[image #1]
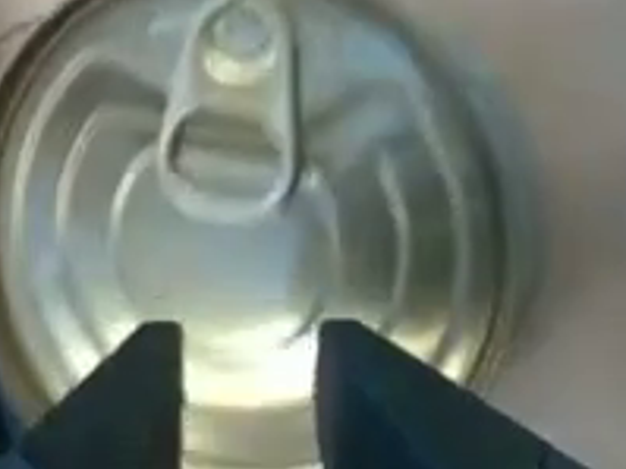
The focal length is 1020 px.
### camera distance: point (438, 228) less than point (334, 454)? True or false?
false

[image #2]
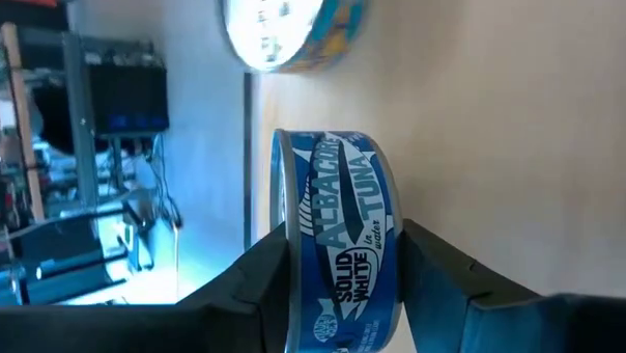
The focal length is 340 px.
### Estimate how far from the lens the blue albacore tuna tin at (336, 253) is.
87 millimeters

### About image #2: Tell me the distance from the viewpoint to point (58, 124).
2378 millimeters

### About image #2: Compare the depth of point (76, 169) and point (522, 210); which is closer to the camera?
point (522, 210)

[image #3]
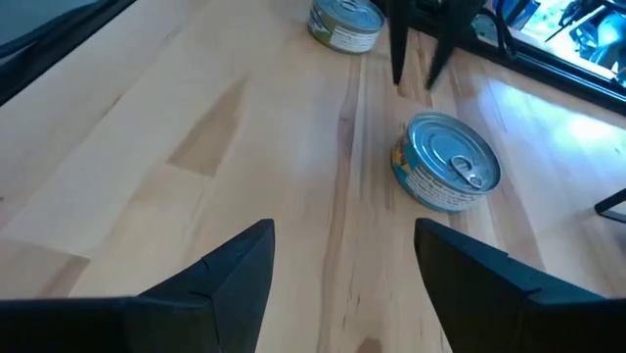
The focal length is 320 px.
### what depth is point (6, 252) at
150 millimeters

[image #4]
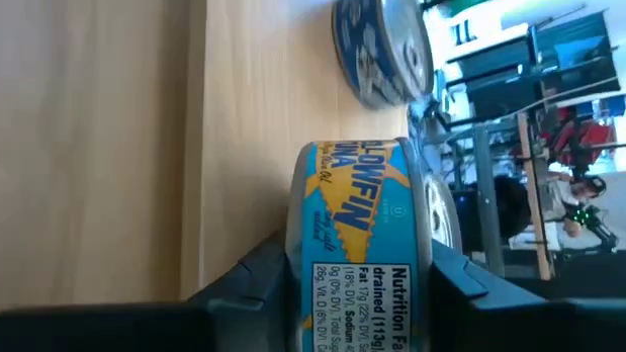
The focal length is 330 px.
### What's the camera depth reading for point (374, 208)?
78 millimeters

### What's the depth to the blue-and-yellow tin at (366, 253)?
74 millimeters

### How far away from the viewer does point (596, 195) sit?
2637 millimeters

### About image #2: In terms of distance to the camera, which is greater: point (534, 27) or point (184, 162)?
point (184, 162)

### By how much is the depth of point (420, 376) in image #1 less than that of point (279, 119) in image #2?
121 millimeters

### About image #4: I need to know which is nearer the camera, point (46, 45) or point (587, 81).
point (46, 45)

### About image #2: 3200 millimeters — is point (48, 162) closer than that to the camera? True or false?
true

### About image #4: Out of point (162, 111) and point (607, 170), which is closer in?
point (162, 111)

